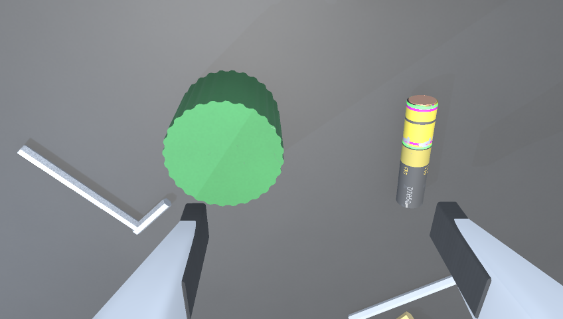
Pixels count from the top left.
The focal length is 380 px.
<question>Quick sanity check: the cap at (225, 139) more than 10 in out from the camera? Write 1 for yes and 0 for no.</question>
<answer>0</answer>
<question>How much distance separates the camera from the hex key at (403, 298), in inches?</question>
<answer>7.5 in</answer>
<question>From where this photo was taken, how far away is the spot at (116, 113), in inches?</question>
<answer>5.4 in</answer>
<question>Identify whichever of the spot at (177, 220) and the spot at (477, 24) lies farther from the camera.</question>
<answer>the spot at (177, 220)</answer>
